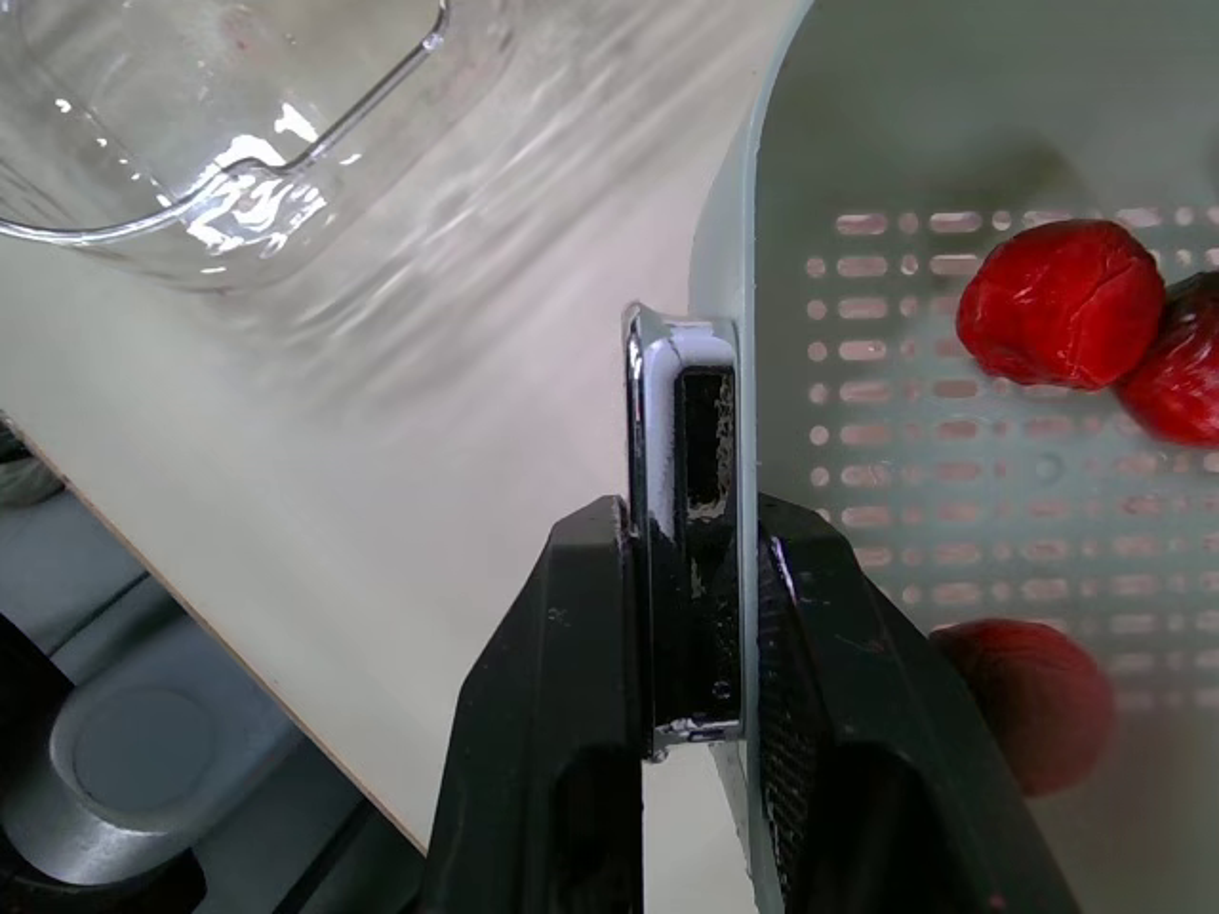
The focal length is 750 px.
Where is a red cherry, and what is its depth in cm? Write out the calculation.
Position in the image: (1063, 303)
Edges: (1053, 382), (1068, 221)
Span in pixels = sqrt((1068 - 1053)^2 + (382 - 221)^2) = 162 px
Actual span ≈ 2.9 cm
Depth = focal length * actual span / span in pixels = 750 * 2.9 / 162 = 13.4 cm
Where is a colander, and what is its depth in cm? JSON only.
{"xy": [848, 299], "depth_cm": 14.8}
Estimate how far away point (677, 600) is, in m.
0.075
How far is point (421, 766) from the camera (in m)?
0.221
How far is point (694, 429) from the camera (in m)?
0.075
